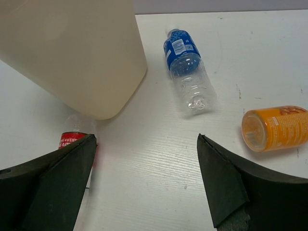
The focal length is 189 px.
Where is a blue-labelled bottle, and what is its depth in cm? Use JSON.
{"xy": [189, 73], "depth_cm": 37.0}
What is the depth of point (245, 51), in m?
0.393
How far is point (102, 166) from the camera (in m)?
0.352
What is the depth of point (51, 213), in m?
0.086
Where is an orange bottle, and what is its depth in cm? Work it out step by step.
Pixel: (276, 127)
Edges: (273, 108), (278, 149)
Span in the image = √((278 − 273)² + (149 − 108)²) = 41 px
Actual span ≈ 5.9 cm
Depth = focal length × actual span / span in the image = 189 × 5.9 / 41 = 27.2 cm
